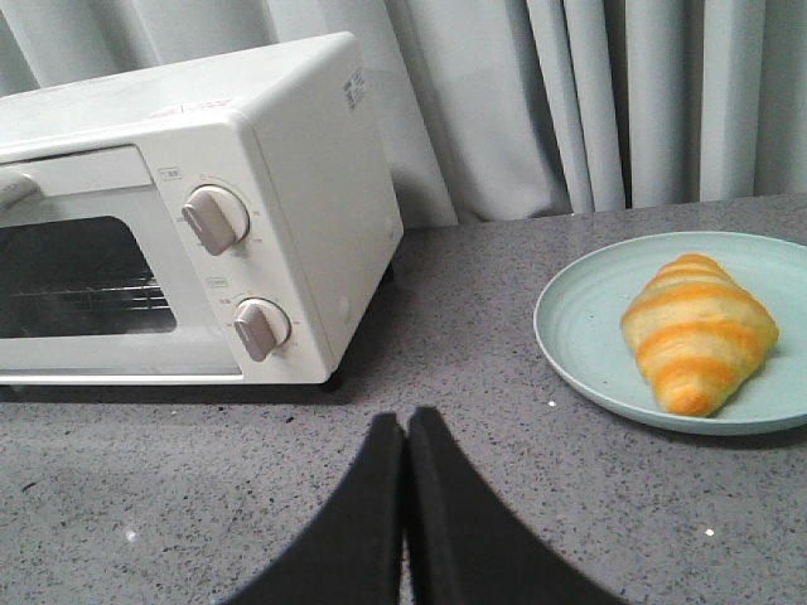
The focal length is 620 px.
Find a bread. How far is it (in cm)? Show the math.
Location: (699, 334)
Edge pixels: (643, 289), (741, 384)
Size in pixels = √((741 - 643)² + (384 - 289)²) = 136 px
Actual size ≈ 7.8 cm
Depth = focal length · actual size / size in pixels = 620 · 7.8 / 136 = 35.6 cm
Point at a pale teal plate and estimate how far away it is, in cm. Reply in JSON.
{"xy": [581, 305], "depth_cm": 45.0}
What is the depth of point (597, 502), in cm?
31.7
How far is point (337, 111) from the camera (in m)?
0.431
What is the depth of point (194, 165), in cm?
33.8
